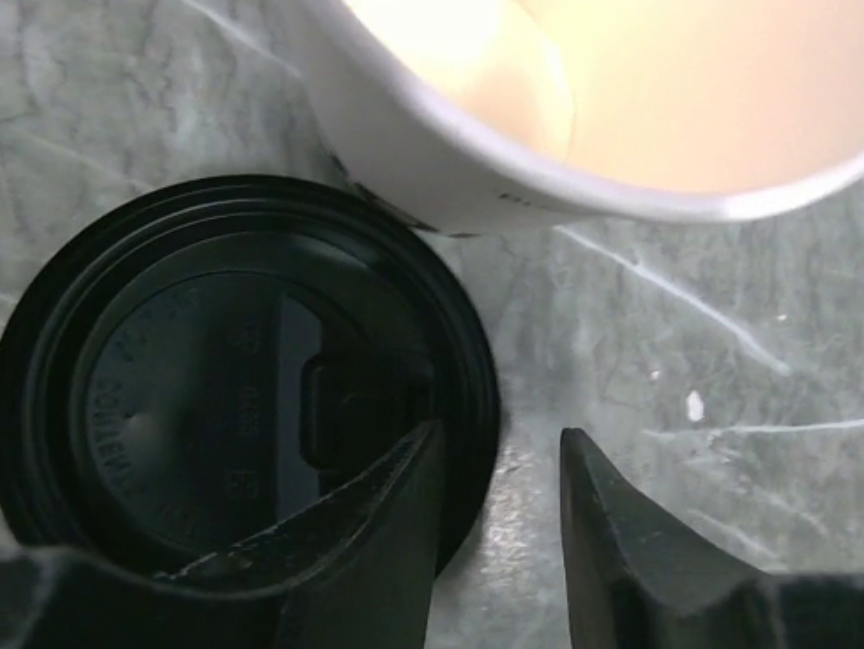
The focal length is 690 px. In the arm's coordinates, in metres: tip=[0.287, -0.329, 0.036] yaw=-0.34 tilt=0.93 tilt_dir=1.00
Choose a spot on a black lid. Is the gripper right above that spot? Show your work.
Black lid: at (239, 338)
Going straight down, the gripper lands at: (483, 436)
Gap right in the picture ≈ -0.055 m
Gap up in the picture ≈ 0.022 m
Picture right, in the arm's axes = (cos(yaw), sin(yaw)) = (cos(-0.34), sin(-0.34)) = (0.943, -0.333)
Picture up, in the arm's axes = (-sin(yaw), cos(yaw)) = (0.333, 0.943)
Move = gap right · picture right + gap up · picture up = -0.055 · (0.943, -0.333) + 0.022 · (0.333, 0.943) = (-0.045, 0.039) m
Goal = tip + move = (0.287, -0.329) + (-0.045, 0.039) = (0.242, -0.290) m
Distance to move = √((-0.045)² + 0.039²) = 0.060 m
Lined up (within 0.02 m)? 0.060 ≥ 0.02, so no
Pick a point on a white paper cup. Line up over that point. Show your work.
White paper cup: at (506, 82)
Going straight down, the gripper lands at: (483, 436)
Gap right in the picture ≈ 0.004 m
Gap up in the picture ≈ 0.085 m
Picture right, in the arm's axes = (cos(yaw), sin(yaw)) = (cos(-0.34), sin(-0.34)) = (0.943, -0.333)
Picture up, in the arm's axes = (-sin(yaw), cos(yaw)) = (0.333, 0.943)
Move = gap right · picture right + gap up · picture up = 0.004 · (0.943, -0.333) + 0.085 · (0.333, 0.943) = (0.032, 0.079) m
Goal = tip + move = (0.287, -0.329) + (0.032, 0.079) = (0.319, -0.250) m
Distance to move = √(0.032² + 0.079²) = 0.085 m
Lined up already (within 0.02 m)? 0.085 ≥ 0.02, so no
